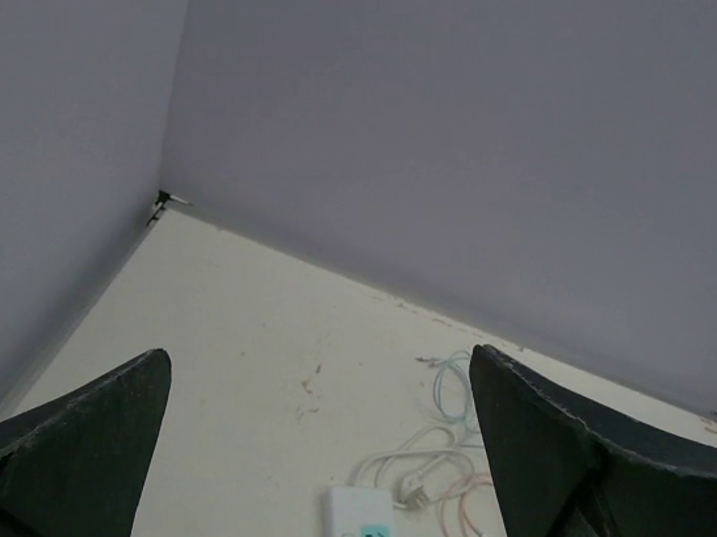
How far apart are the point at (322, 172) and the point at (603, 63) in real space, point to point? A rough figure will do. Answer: approx. 41 cm
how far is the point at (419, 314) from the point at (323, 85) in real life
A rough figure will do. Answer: approx. 40 cm
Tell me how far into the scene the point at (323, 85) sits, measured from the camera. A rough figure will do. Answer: approx. 71 cm
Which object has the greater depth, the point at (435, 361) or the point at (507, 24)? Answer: the point at (435, 361)
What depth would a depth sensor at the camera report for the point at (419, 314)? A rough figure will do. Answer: approx. 88 cm
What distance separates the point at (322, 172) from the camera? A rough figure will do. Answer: approx. 79 cm
